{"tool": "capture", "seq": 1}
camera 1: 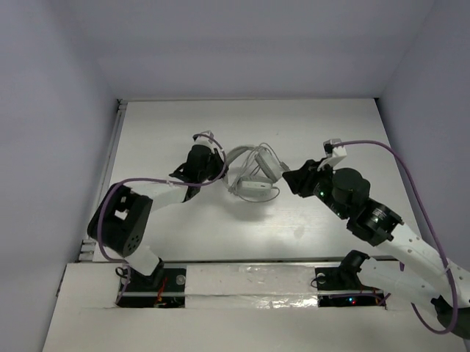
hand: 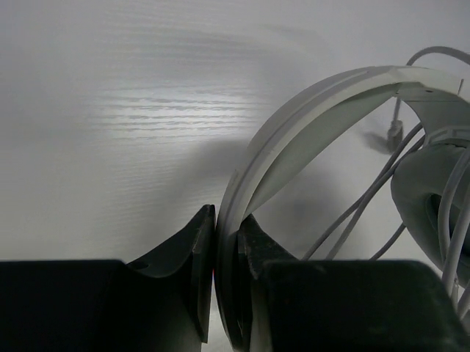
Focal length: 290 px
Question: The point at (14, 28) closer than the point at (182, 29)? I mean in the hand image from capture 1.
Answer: Yes.

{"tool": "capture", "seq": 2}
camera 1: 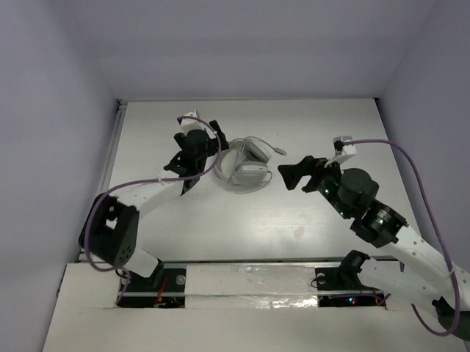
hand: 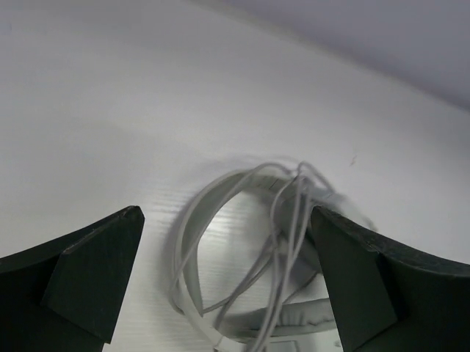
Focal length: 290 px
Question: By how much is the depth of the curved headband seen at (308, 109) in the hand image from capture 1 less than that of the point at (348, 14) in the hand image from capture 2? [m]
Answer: 0.313 metres.

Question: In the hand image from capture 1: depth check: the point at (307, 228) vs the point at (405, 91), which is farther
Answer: The point at (307, 228).

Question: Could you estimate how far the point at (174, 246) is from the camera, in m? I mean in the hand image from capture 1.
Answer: 0.092 metres.

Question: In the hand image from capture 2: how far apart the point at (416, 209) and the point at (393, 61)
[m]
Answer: 0.267 metres.

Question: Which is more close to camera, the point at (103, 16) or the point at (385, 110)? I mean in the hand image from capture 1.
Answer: The point at (103, 16).

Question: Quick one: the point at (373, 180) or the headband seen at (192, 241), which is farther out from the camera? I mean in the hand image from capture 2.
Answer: The point at (373, 180).

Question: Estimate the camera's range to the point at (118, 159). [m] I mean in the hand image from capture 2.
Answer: 0.293 metres.

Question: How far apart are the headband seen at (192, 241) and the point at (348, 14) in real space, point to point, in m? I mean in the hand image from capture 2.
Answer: 0.400 metres.

